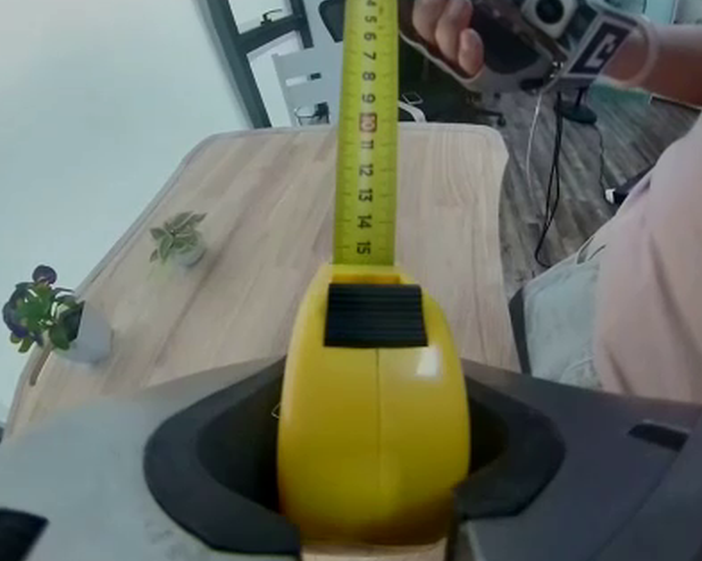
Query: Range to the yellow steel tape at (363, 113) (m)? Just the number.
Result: 0.105
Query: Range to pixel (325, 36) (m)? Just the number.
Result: 1.428
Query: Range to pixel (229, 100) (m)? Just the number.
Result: 1.065
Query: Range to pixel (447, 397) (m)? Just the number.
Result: 0.081
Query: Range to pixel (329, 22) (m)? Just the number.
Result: 1.018
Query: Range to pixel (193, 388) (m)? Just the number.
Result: 0.082
